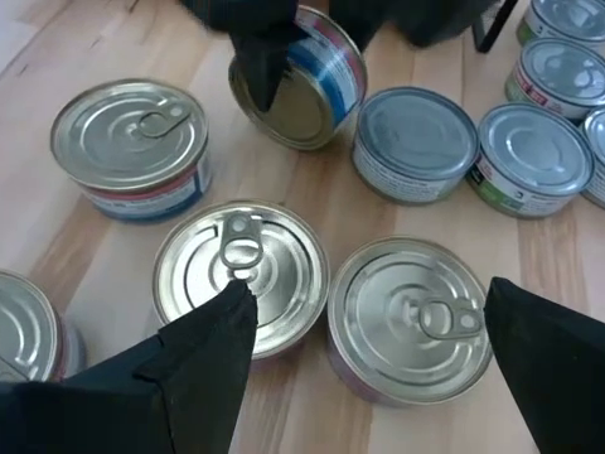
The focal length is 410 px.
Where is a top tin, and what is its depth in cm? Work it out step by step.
Position in the image: (243, 240)
Endpoints: (166, 241), (323, 305)
Span in pixels = √((323 - 166)² + (305 - 241)²) = 170 px
Real span ≈ 9.1 cm
Distance = focal length · real span / span in pixels = 410 · 9.1 / 170 = 21.9 cm
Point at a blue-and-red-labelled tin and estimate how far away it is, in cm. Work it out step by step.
Position in the image: (131, 128)
Endpoints: (55, 155), (206, 146)
Span in pixels = √((206 - 55)² + (155 - 146)²) = 151 px
Real span ≈ 8.5 cm
Distance = focal length · real span / span in pixels = 410 · 8.5 / 151 = 23.1 cm
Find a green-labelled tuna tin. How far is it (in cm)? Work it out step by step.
Position in the image: (532, 170)
Endpoints: (481, 151), (591, 175)
Span in pixels = √((591 - 481)² + (175 - 151)²) = 113 px
Real span ≈ 8.3 cm
Distance = focal length · real span / span in pixels = 410 · 8.3 / 113 = 30.1 cm
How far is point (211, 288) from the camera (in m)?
0.208
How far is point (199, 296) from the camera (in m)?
0.204
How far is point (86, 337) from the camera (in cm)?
22.6
